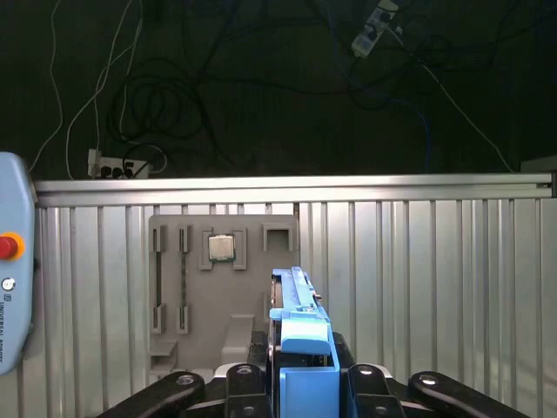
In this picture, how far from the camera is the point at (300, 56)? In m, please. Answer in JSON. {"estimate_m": 1.32}
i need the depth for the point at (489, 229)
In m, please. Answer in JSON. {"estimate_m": 0.51}
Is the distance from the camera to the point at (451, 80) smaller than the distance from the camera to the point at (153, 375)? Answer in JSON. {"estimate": false}
